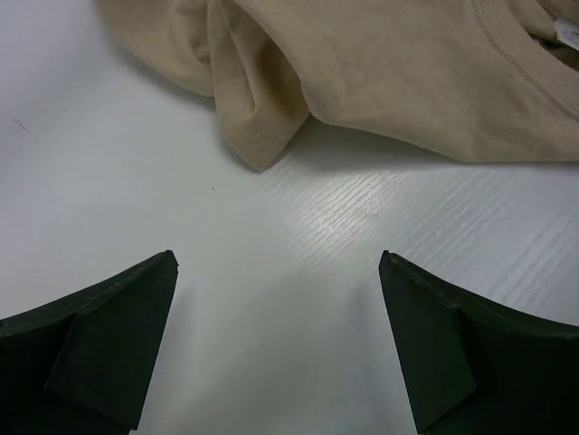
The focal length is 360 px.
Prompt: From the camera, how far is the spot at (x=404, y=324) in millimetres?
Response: 119 mm.

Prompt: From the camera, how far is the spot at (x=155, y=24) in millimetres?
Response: 210 mm.

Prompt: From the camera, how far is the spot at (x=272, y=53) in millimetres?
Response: 174 mm.

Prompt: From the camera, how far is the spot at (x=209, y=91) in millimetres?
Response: 204 mm.

